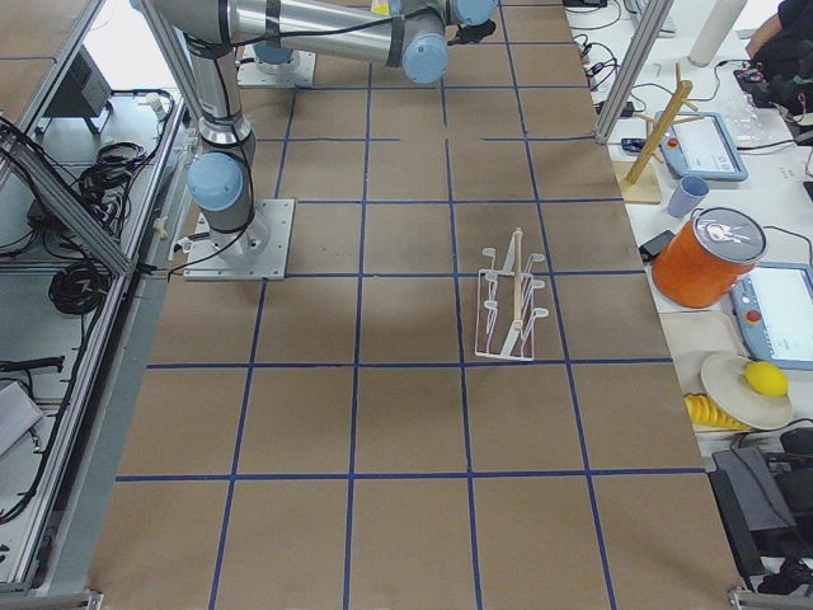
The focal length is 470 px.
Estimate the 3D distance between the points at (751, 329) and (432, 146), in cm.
96.3
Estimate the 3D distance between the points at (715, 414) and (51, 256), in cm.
243.2
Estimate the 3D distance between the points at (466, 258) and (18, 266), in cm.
193.7
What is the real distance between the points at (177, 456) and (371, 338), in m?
0.472
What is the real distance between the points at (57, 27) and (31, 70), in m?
0.227
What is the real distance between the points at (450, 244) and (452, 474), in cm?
56.8
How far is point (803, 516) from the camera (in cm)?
89.7
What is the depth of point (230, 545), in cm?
88.6
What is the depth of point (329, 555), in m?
0.874
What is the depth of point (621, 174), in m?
1.423
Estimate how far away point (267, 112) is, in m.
1.477
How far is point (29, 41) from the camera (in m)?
1.626
